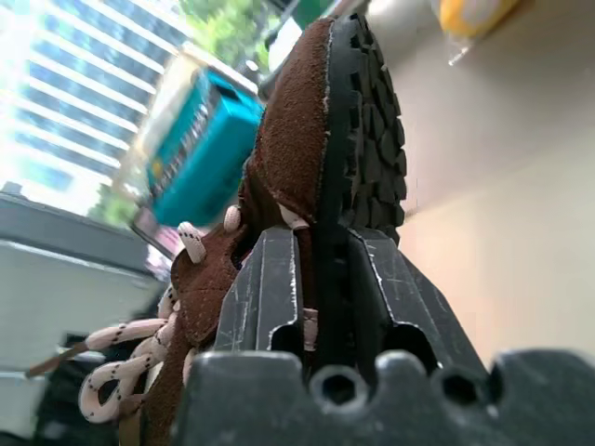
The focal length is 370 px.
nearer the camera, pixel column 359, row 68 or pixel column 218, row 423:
pixel column 218, row 423
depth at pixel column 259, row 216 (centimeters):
11
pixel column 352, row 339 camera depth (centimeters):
8
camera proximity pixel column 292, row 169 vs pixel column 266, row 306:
pixel column 266, row 306
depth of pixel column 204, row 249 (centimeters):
12
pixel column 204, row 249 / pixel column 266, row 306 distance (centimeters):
6
